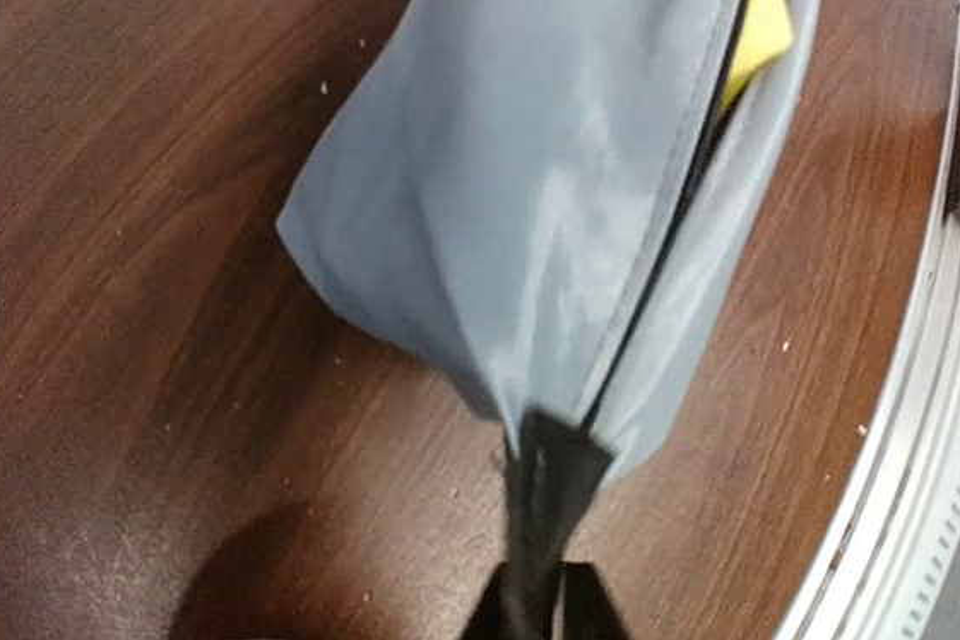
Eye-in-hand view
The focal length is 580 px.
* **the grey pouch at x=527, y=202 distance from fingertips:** 66mm
